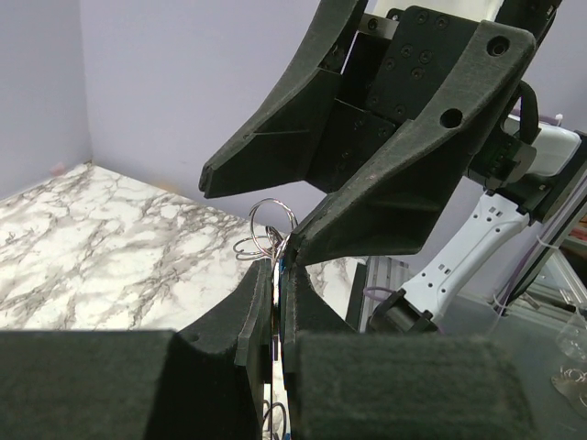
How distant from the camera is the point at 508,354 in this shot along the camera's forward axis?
2.244 ft

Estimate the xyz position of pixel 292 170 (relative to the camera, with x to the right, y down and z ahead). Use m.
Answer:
(-0.002, -0.028, 0.187)

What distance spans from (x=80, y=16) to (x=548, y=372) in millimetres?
1166

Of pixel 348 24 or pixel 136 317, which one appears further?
pixel 136 317

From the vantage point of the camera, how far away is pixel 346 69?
0.623 ft

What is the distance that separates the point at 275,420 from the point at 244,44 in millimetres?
648

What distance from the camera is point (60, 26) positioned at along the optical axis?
0.71 metres

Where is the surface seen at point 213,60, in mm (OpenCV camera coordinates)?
(-168, -331, 719)

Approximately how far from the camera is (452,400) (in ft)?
0.10

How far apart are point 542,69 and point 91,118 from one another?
37.05 inches

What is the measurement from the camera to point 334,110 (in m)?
0.19

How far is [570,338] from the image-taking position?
0.73 meters

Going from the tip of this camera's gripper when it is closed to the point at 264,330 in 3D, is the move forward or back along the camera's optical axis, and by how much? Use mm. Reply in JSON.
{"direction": "back", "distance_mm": 56}

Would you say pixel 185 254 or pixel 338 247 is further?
pixel 185 254

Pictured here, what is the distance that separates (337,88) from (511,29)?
76 millimetres

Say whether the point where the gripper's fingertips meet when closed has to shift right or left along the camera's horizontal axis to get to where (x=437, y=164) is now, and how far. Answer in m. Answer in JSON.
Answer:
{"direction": "right", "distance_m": 0.068}

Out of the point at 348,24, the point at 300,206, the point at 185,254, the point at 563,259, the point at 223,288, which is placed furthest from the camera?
the point at 563,259

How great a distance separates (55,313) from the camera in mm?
531

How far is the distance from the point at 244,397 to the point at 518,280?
829 mm

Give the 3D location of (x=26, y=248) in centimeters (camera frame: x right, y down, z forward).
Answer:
(-47.0, 4.3, 61.8)

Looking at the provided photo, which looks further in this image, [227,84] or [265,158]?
[227,84]

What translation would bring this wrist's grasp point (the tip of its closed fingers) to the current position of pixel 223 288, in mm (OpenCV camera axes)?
(-126, 97, 504)

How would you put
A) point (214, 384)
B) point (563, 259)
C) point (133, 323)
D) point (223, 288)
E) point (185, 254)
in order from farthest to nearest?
point (563, 259)
point (185, 254)
point (223, 288)
point (133, 323)
point (214, 384)

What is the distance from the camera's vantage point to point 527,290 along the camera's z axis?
0.88 meters

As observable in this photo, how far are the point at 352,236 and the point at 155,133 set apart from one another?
31.65 inches

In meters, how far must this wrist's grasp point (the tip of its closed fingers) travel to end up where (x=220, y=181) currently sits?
0.04

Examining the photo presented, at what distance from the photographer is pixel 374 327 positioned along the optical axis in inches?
20.61
